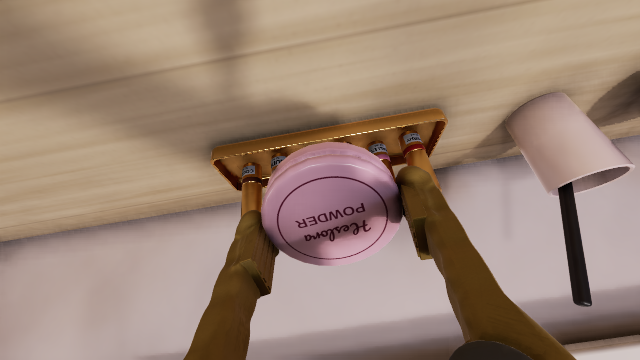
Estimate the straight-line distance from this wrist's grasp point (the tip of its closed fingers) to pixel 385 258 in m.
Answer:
0.205

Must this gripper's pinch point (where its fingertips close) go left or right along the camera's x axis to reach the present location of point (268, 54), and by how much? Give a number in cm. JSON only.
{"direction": "left", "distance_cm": 4.4}

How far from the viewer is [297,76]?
19.2 centimetres

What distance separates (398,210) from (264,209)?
0.065 metres

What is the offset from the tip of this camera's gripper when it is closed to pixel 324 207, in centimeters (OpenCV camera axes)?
(-0.5, -0.5, -1.8)

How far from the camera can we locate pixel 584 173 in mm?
206

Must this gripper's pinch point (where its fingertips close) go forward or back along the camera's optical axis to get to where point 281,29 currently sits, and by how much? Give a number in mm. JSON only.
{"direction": "forward", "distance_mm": 25}

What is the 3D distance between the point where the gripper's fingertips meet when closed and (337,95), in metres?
0.122

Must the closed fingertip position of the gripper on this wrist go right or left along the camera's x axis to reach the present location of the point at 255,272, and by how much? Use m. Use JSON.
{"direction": "left", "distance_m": 0.035}

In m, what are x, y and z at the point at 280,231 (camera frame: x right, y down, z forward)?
(-0.020, 0.026, 0.124)

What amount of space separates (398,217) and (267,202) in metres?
0.065

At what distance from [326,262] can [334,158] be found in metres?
0.066

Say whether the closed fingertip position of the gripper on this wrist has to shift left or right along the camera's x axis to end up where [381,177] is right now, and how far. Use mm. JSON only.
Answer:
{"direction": "right", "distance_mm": 20}

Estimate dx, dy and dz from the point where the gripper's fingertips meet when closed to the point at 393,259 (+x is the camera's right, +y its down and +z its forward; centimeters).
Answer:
(8.5, 8.2, 17.1)

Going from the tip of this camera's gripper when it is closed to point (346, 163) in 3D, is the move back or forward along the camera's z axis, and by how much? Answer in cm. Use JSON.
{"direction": "back", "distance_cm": 3.0}

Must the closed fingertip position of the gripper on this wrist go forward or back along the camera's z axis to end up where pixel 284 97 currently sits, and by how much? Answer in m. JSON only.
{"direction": "forward", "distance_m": 0.074}

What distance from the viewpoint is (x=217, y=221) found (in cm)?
35.8

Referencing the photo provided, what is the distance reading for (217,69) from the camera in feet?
0.584

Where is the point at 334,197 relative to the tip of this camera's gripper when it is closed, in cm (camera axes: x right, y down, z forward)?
(-0.1, -1.0, -2.1)

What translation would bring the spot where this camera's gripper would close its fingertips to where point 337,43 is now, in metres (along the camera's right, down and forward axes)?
(0.005, -0.115, 0.038)
